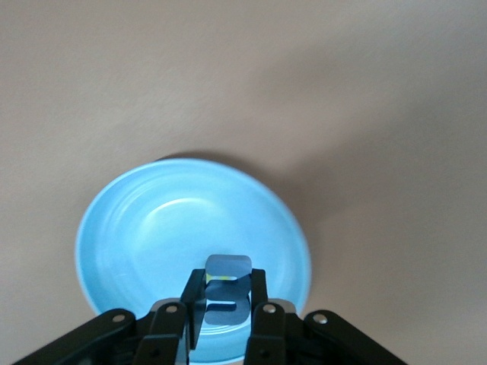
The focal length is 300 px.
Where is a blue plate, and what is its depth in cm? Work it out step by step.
Pixel: (173, 212)
Endpoints: (77, 241), (301, 232)
Size in pixels = sqrt((301 - 77)^2 + (241 - 232)^2) = 224 px
True size ≈ 18.7 cm
Distance from the camera = focal length * true size / size in pixels = 300 * 18.7 / 224 = 25.0 cm
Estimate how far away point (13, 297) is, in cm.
30.2
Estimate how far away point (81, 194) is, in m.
0.264
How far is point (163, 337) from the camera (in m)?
0.093
